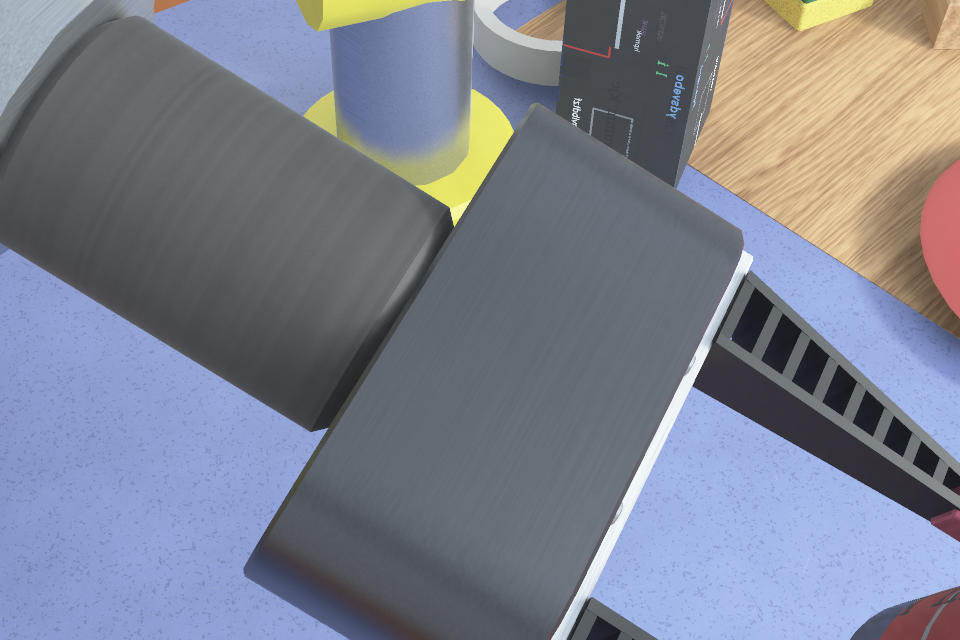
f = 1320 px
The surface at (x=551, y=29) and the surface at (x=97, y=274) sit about 55 centimetres from each other.
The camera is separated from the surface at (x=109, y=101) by 24 centimetres.
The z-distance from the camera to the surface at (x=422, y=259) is 24 centimetres.
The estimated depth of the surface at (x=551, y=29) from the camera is 76 centimetres.
